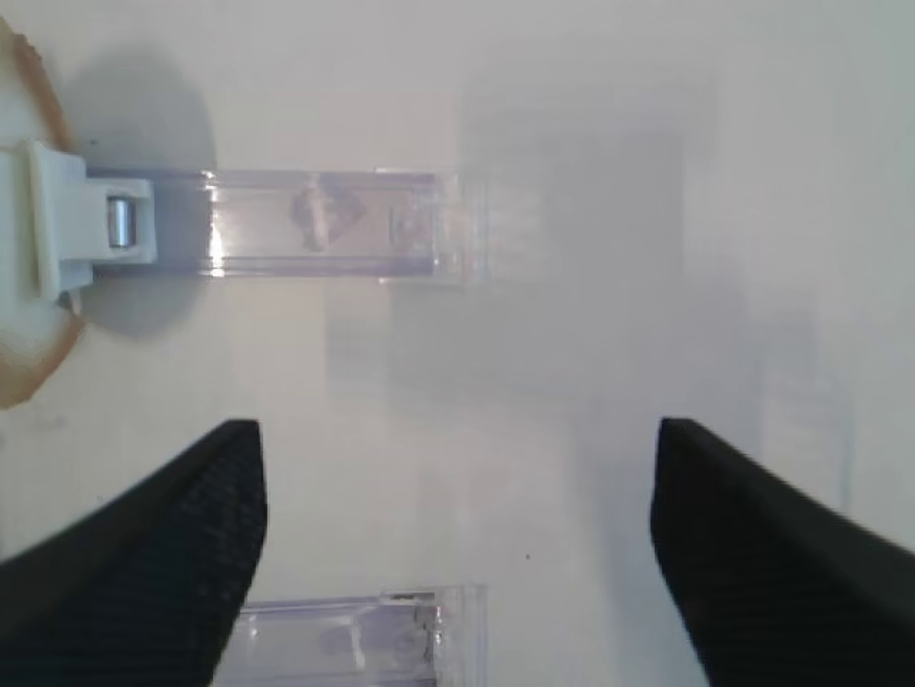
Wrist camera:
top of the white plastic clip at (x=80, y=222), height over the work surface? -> 5.1cm
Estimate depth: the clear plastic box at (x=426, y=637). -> 25.2cm
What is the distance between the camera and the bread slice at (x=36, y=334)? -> 17.8cm
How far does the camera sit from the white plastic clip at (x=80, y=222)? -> 18.2cm
